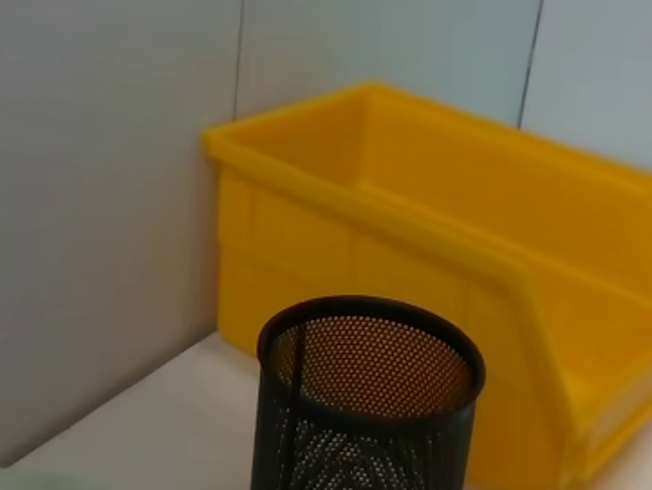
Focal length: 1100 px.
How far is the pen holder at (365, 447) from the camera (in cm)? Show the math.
Physical size ≈ 7.5 cm
Edges: (255, 431), (468, 444)
Apparent size = √((468 − 255)² + (444 − 431)²) = 213 px
Depth = focal length × physical size / apparent size = 1100 × 7.5 / 213 = 38.7 cm
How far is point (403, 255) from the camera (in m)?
0.48
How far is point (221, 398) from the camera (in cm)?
54.7
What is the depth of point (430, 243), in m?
0.47
